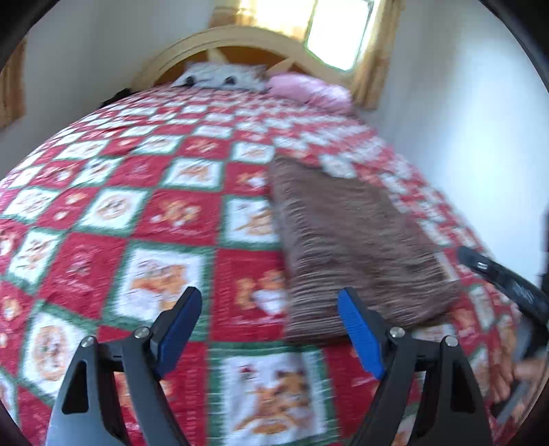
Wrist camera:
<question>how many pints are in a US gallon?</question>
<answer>There are 8 pints in a US gallon.</answer>
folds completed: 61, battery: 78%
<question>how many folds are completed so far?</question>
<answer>61 folds are completed so far.</answer>
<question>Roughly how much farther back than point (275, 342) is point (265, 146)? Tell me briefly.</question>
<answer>Approximately 27.8 cm.</answer>
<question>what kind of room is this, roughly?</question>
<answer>It looks like a bedroom with a window at the back.</answer>
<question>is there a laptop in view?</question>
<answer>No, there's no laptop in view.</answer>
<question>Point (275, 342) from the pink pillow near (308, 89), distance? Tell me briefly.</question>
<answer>My estimate is 139.9 cm.</answer>
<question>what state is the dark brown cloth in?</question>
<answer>Loosely spread and rumpled</answer>
